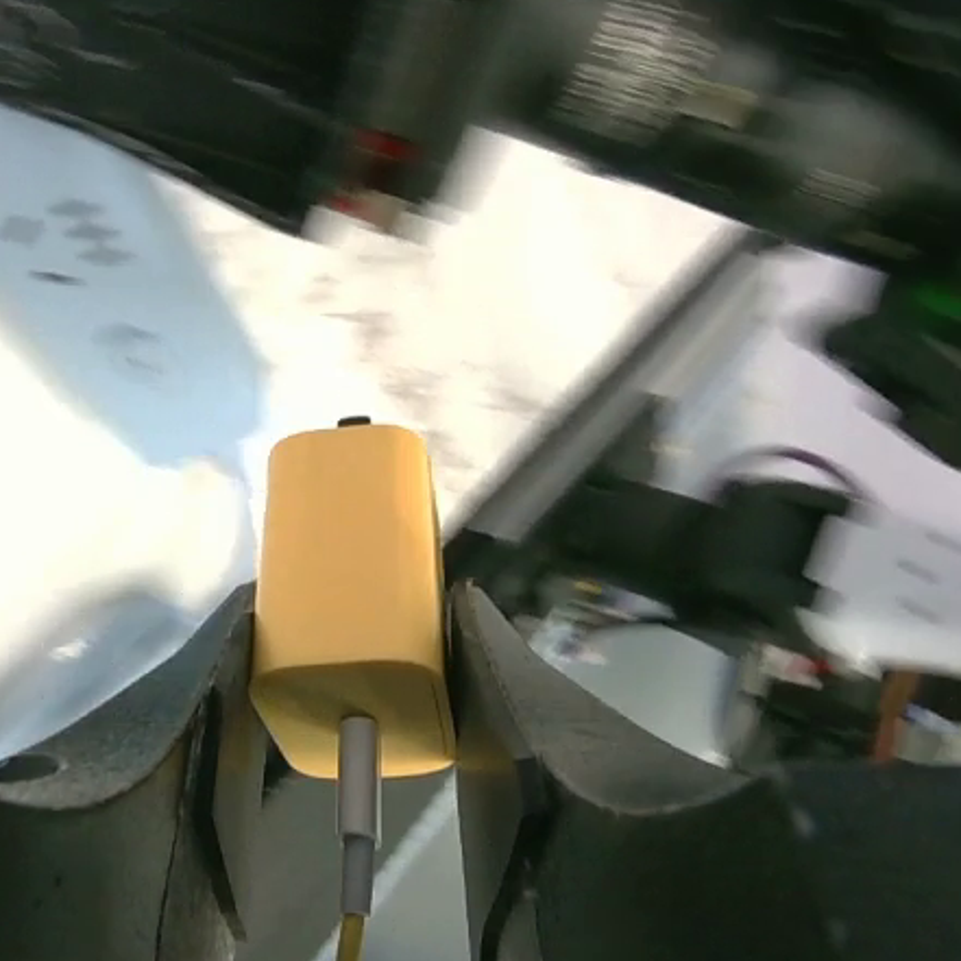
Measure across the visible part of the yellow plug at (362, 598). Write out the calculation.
Actual size ≈ 2.6 cm
Edge pixels: (256, 605), (441, 593)
Size in the image = sqrt((441 - 256)^2 + (605 - 593)^2) = 185 px
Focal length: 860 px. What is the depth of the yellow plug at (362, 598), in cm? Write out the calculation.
Depth = focal length * actual size / size in the image = 860 * 2.6 / 185 = 12.1 cm
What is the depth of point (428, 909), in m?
0.495
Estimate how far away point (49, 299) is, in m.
0.232
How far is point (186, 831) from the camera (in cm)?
7.9
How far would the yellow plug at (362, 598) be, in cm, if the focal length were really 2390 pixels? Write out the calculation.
Depth = focal length * actual size / size in the image = 2390 * 2.6 / 185 = 33.6 cm
